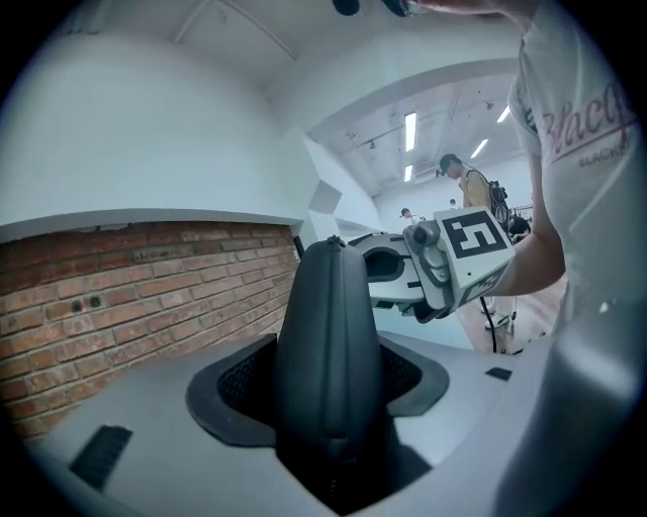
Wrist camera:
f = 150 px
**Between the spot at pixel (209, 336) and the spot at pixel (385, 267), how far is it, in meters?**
About 0.662 m apart.

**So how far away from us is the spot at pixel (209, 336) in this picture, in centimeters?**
The depth is 47.7 cm.

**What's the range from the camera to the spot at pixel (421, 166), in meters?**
I'd say 3.018 m.

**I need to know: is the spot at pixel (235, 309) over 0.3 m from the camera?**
Yes.

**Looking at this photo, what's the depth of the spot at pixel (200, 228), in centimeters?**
Approximately 56.2 cm.

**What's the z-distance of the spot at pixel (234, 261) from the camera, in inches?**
Approximately 26.4 in.

